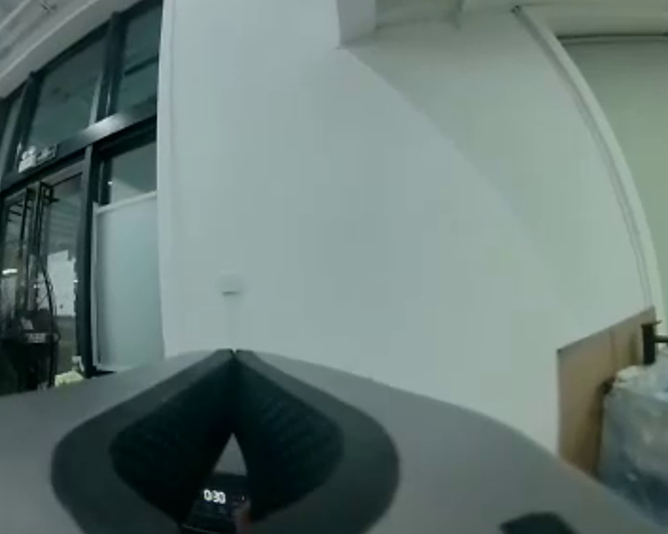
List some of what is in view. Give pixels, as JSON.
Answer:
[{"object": "display", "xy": [214, 498]}]

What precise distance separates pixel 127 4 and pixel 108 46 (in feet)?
2.312

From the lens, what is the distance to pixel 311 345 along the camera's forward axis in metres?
1.185

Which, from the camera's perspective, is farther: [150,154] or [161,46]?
[150,154]

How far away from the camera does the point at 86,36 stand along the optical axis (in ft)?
6.124

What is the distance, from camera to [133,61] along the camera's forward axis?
183.0 centimetres

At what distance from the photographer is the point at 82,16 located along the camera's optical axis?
1.601 meters

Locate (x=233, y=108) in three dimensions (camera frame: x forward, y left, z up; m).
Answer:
(1.279, 0.493, 0.833)

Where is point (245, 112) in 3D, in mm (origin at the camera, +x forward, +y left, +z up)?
(1274, 425, 796)

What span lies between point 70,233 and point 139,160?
0.879m

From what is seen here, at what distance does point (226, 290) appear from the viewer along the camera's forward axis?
48.27 inches

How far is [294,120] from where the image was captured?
1250mm

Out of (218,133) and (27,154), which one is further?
(27,154)

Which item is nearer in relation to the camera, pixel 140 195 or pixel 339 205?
pixel 339 205

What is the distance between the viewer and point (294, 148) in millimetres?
1242

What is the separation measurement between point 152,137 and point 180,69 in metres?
0.667

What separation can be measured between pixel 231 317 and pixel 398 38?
1.624 meters

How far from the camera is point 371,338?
1169 millimetres
